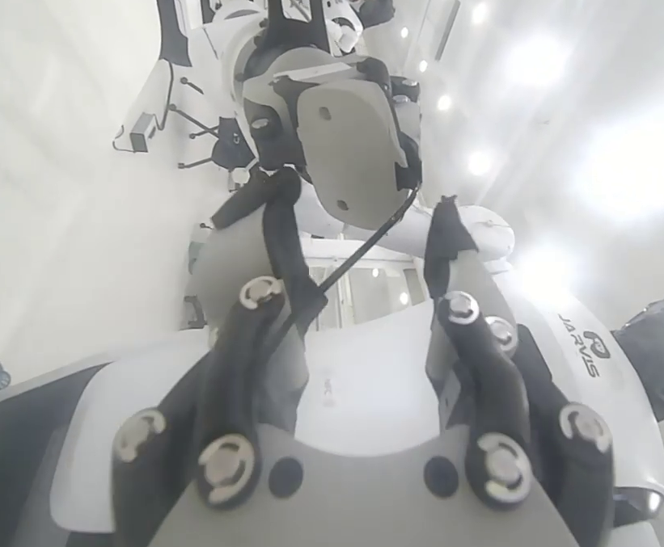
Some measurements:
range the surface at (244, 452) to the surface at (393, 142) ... 0.098 m
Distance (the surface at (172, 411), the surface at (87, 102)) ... 0.441 m
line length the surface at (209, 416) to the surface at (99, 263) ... 2.188 m
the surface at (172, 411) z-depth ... 0.081 m
